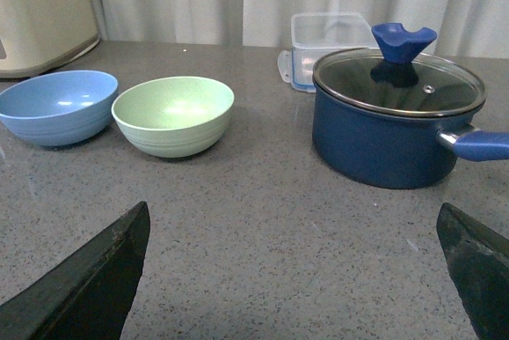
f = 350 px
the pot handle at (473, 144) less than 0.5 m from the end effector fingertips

Yes

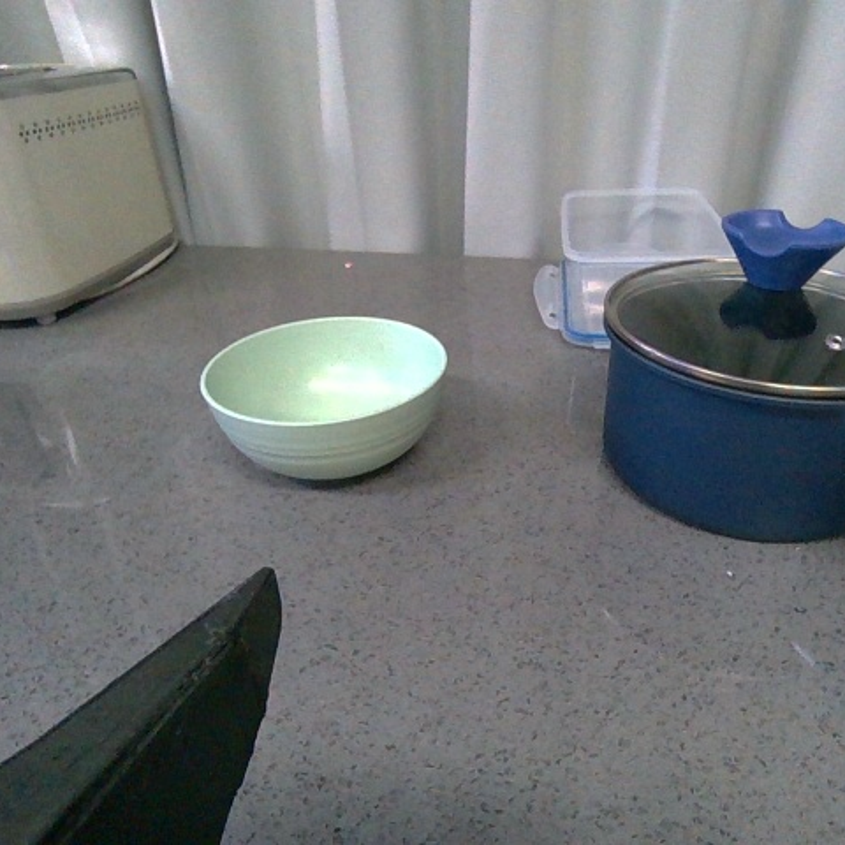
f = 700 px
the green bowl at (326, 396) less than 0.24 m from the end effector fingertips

No

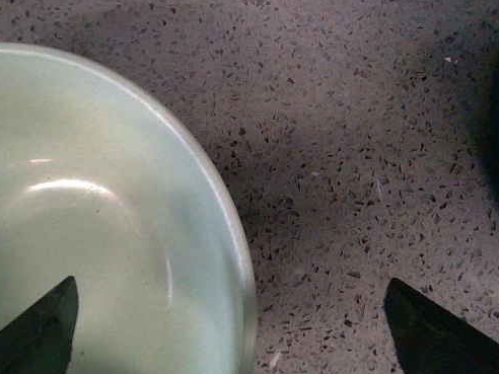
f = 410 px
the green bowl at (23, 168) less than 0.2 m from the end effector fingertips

Yes

